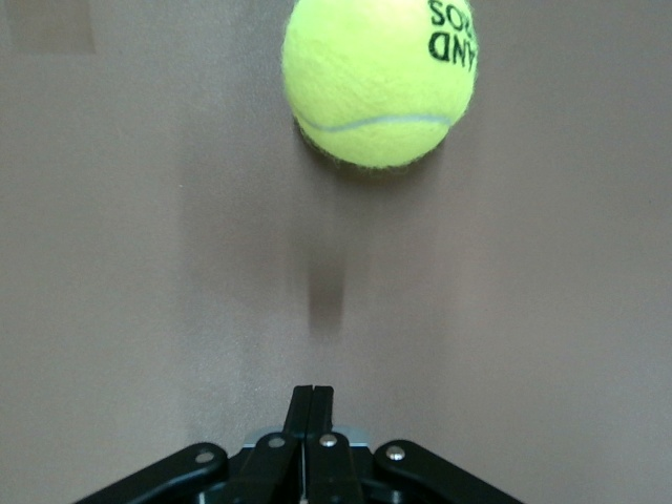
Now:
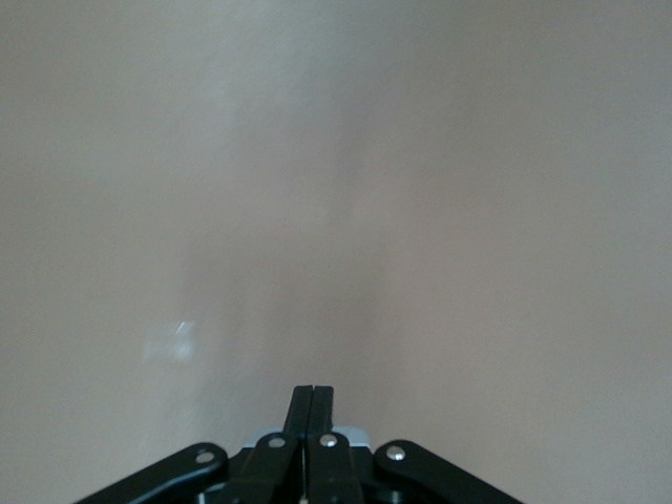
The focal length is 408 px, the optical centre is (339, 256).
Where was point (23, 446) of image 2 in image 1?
out of view
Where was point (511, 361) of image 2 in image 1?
[656, 31]
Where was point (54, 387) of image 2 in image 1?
out of view
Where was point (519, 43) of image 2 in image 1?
out of view
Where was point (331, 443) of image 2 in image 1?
on the gripper
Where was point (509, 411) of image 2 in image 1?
[655, 128]
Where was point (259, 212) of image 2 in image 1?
out of view
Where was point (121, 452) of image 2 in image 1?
[12, 218]
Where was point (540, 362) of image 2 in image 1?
out of view
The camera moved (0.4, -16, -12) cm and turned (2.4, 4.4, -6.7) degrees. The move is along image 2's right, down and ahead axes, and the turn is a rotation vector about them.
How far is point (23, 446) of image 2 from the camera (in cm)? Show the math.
In image 1: out of view, so can't triangulate
Estimated depth: about 26.6 cm
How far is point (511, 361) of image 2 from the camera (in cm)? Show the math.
In image 1: (656, 31)
Lens distortion: small
With the camera's turn undone = (656, 31) rotated by (-2.4, -4.4, 6.7) degrees = (624, 98)
Shift in y = 98 - 361 = -263 px
Pixels from centre = 98 - 256 = -158 px
Depth = (focal length * move down - pixels from centre * move ahead) / shift = (408 * (-16) - (-158) * (-12)) / (-263) = (-6528 - 1896) / (-263) = -8424 / (-263) = 32.0 cm
